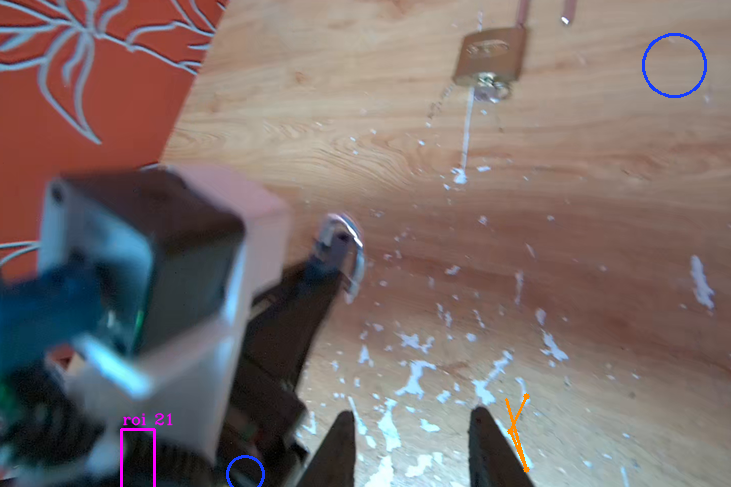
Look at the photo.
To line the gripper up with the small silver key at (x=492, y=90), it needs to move 2.9 inches to the right.
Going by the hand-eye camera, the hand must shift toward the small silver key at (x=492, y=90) up.
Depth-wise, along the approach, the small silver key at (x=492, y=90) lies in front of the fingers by 10.3 inches.
